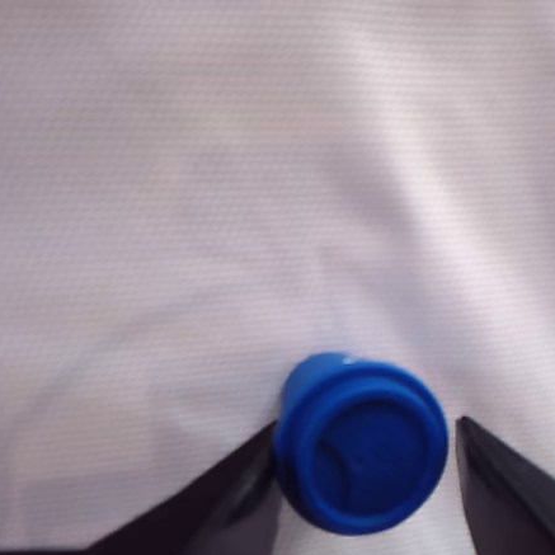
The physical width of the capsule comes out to 35 millimetres.
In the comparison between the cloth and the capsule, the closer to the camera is the capsule.
